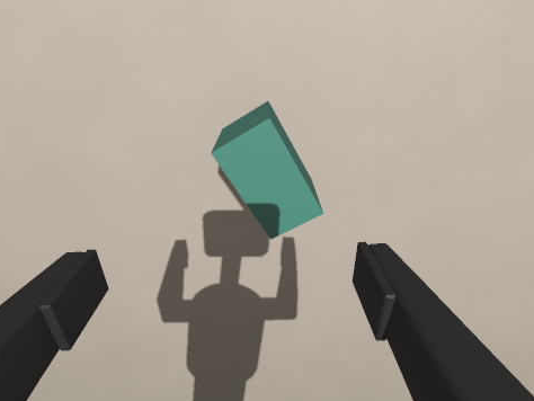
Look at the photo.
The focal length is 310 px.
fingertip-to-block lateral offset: Right by 0.013m
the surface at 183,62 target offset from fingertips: Left by 0.037m / up by 0.048m / forward by 0.138m
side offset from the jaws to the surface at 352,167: Right by 0.074m
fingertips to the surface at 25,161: 0.210m
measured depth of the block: 0.167m
